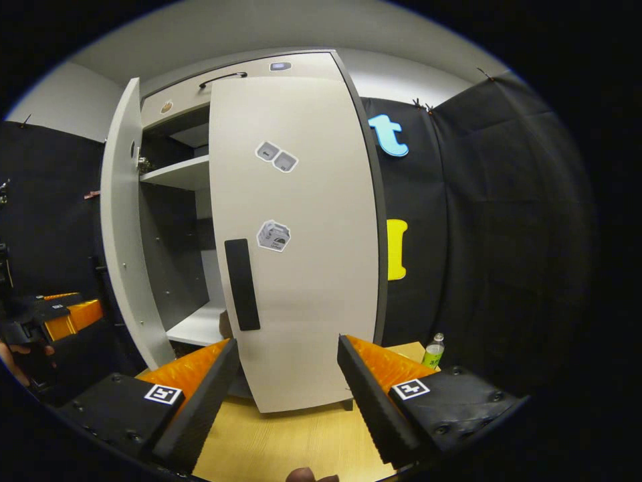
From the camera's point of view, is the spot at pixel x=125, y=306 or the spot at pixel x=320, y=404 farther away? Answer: spot at pixel x=320, y=404
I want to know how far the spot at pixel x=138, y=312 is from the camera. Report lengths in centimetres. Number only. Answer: 28.7
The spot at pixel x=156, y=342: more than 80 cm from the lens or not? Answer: nope
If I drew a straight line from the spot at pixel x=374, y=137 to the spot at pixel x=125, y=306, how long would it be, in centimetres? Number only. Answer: 122.0
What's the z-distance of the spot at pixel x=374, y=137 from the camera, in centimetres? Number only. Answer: 97.6
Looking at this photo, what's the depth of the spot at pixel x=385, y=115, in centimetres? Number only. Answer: 97.9
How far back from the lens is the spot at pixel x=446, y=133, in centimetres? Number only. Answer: 92.6
